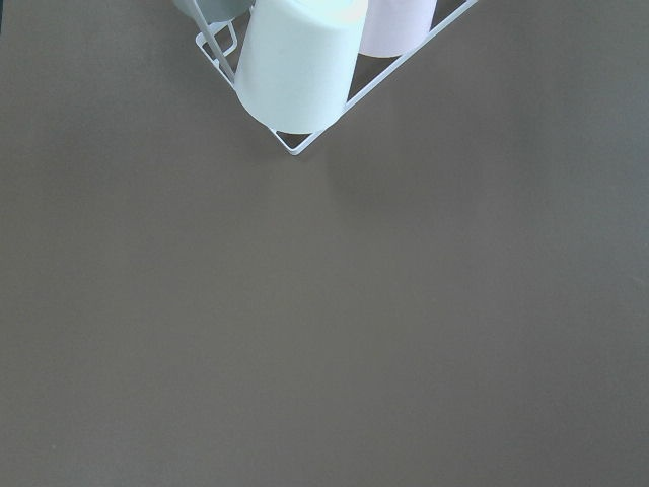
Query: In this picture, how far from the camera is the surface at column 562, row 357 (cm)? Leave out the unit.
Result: 36.8
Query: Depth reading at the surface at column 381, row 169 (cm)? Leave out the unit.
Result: 38.7
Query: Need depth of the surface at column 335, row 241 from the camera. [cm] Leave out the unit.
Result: 38.4
